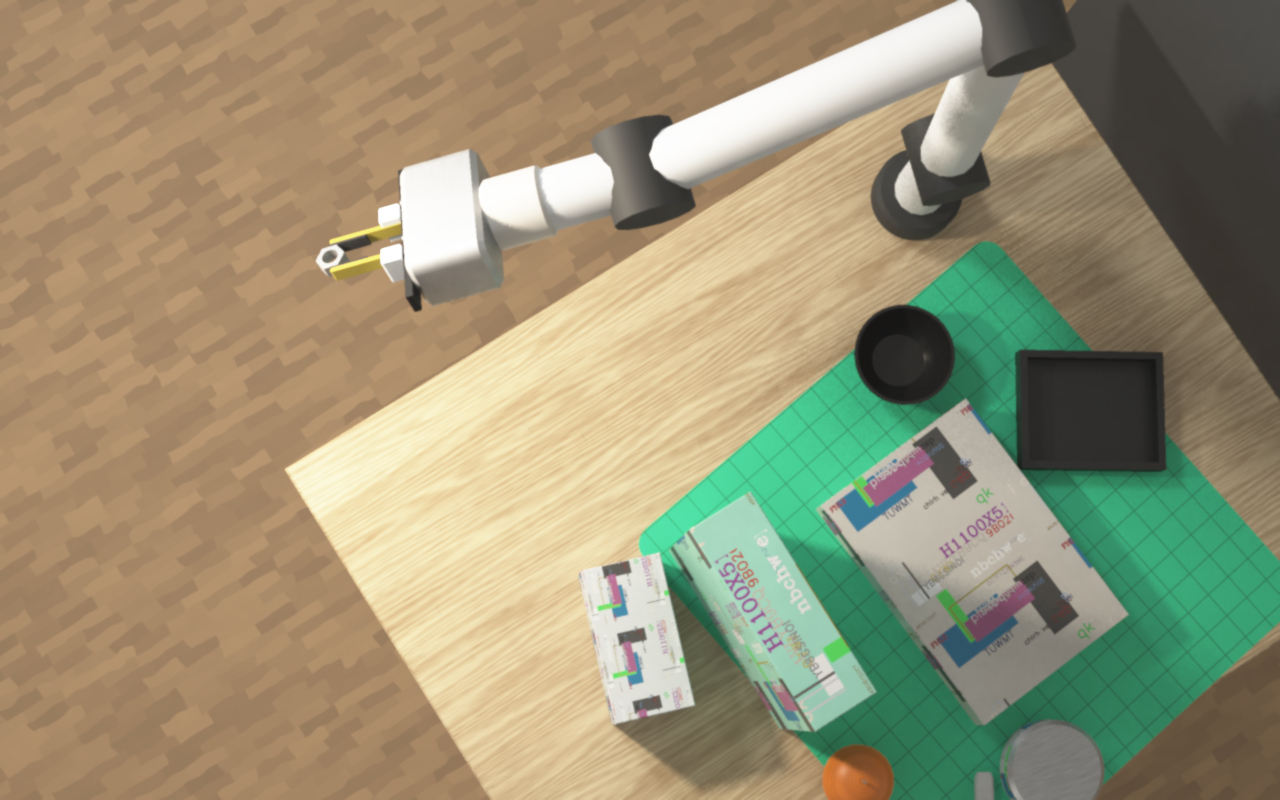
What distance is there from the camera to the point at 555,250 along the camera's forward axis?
262.8cm

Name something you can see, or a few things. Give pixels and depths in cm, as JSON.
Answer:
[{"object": "can", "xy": [1051, 763], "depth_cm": 179.8}, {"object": "nut", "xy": [330, 255], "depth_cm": 152.6}]

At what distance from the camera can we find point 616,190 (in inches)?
57.62

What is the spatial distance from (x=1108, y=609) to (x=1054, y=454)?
0.147m

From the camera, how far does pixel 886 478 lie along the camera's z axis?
1825mm

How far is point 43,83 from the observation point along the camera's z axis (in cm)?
262.0

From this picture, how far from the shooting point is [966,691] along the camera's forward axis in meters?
1.803

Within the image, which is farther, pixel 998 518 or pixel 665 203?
pixel 998 518

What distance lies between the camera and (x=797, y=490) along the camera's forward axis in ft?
6.084

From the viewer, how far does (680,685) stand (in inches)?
68.96

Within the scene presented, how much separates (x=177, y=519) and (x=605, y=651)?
0.964 metres

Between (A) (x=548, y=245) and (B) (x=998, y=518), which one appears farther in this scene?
(A) (x=548, y=245)

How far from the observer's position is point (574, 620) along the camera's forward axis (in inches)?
71.91

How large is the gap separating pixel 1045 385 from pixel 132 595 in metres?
1.203

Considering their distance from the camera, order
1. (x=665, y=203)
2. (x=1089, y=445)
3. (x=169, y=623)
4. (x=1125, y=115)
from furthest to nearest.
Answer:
(x=169, y=623), (x=1125, y=115), (x=1089, y=445), (x=665, y=203)

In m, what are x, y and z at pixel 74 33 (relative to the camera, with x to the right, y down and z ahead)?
(-0.709, -0.460, 2.631)

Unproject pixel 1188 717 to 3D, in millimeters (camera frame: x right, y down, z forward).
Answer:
(678, 392, 2592)

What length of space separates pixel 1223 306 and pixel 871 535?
0.619 meters
